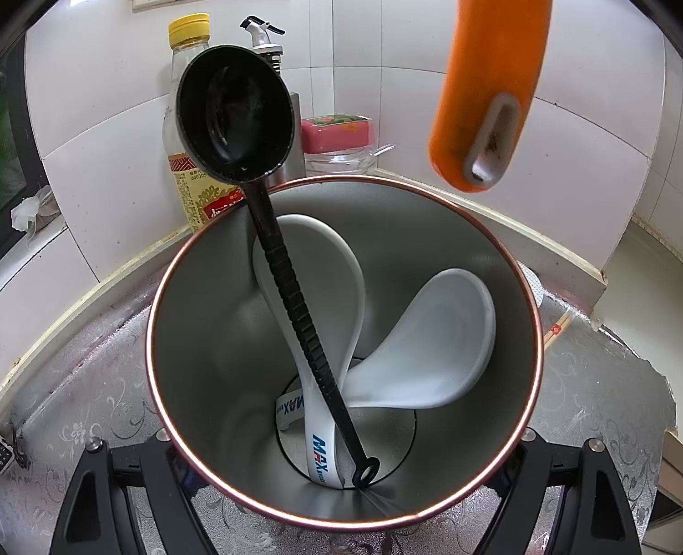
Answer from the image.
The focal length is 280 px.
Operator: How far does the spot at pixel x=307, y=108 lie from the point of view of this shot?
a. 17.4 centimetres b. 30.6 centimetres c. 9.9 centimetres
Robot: b
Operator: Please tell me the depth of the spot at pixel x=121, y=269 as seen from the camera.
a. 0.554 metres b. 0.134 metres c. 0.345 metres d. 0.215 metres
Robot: d
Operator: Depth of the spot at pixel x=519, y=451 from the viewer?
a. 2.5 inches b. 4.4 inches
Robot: a
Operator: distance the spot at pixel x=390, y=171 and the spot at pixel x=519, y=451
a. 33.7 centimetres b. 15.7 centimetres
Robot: a
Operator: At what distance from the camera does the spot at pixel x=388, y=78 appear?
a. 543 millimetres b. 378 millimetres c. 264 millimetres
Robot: c
